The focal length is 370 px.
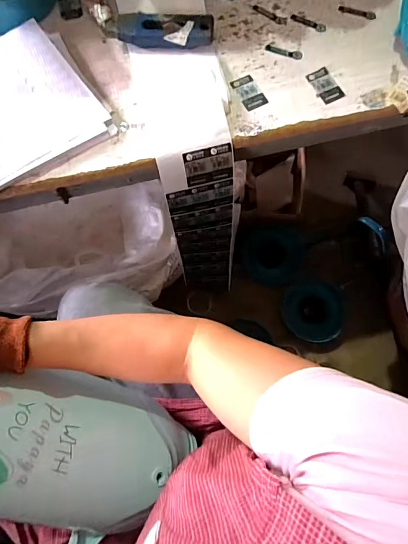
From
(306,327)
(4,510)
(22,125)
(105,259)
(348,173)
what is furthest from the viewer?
(348,173)

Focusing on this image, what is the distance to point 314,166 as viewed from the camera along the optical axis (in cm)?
123.0

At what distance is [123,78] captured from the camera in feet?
1.678

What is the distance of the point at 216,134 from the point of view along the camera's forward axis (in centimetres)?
47.5

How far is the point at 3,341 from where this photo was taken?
314mm

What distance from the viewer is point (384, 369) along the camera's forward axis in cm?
93.2

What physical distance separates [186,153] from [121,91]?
134 mm

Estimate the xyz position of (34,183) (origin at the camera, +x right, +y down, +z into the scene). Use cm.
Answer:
(-21.6, -11.2, 46.4)

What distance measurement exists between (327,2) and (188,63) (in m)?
0.243

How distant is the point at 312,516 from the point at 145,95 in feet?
1.652

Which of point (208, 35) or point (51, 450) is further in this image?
point (208, 35)

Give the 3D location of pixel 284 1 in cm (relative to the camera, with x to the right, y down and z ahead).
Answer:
(12.2, -40.9, 55.2)

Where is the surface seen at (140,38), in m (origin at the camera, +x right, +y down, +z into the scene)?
(-0.090, -0.331, 0.516)

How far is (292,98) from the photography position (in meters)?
0.500

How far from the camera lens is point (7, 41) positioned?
504mm

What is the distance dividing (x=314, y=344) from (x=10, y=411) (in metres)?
0.758

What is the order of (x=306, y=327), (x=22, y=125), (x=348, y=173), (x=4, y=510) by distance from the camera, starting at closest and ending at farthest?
(x=4, y=510) < (x=22, y=125) < (x=306, y=327) < (x=348, y=173)

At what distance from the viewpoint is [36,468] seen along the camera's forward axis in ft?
1.070

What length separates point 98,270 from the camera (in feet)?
2.114

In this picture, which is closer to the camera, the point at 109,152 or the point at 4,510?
the point at 4,510

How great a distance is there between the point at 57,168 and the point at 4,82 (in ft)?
0.466

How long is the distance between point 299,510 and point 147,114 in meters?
0.470
